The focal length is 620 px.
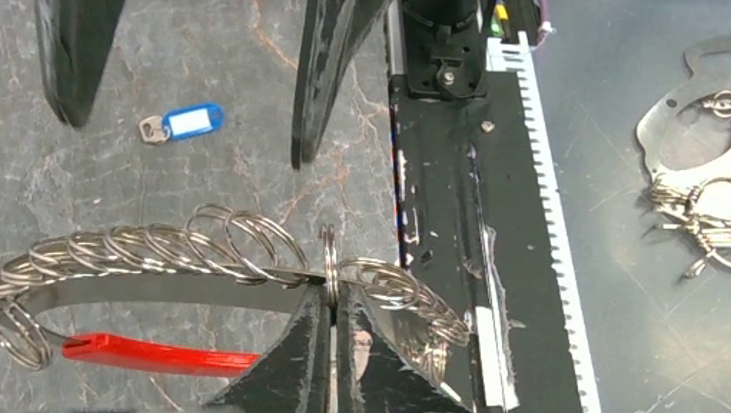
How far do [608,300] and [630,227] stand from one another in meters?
0.068

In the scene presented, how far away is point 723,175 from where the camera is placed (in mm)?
515

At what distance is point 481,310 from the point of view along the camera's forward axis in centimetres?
44.6

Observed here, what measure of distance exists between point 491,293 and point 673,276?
0.478 feet

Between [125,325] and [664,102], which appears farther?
[664,102]

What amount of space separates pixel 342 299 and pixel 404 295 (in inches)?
1.15

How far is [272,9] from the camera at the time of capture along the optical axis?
0.558 meters

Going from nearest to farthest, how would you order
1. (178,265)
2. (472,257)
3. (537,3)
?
(178,265), (472,257), (537,3)

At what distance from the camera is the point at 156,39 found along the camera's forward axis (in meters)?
0.526

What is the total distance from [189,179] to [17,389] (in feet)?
0.604

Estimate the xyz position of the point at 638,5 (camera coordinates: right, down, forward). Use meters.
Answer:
(0.266, -0.197, 0.615)

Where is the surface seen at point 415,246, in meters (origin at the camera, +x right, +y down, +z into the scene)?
(0.037, 0.030, 0.464)

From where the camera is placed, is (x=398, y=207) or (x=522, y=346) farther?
(x=398, y=207)

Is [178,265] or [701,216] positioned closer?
[178,265]

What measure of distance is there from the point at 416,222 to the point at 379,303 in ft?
1.050

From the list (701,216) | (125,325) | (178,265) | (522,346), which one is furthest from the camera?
(701,216)

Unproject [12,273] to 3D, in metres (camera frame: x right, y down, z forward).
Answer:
(-0.085, 0.016, 0.144)

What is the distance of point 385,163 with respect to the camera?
495 mm

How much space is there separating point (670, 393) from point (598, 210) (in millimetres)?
145

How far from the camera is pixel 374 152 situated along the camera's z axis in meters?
0.499

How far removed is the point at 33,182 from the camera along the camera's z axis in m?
0.449

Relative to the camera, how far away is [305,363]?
96 mm

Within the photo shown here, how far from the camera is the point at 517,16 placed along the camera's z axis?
591 mm
